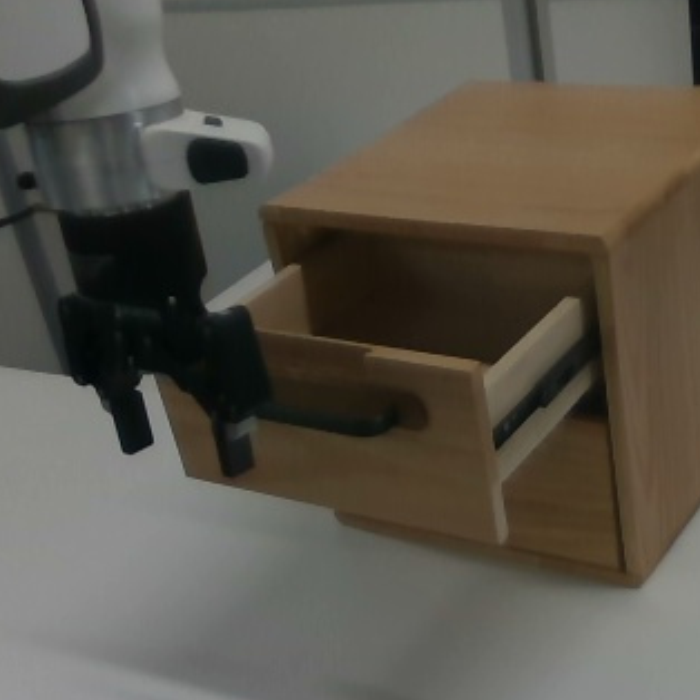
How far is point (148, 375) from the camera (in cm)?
81.2
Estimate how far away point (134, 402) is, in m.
0.856
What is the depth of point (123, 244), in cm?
74.3
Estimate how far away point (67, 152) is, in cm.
71.5
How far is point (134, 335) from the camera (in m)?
0.799
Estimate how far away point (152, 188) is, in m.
0.733
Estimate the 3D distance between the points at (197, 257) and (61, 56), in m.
0.149
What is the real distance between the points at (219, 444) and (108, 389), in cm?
9.4
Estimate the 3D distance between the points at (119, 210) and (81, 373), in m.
0.141
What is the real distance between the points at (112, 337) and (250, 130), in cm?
15.0
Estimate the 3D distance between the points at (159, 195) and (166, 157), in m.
0.029
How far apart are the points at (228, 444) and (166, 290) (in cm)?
9.7
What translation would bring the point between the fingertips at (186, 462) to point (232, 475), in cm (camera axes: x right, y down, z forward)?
3.6, 0.9, -3.4
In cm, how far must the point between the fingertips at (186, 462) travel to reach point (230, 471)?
5.1
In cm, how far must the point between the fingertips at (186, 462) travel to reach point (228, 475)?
5.1
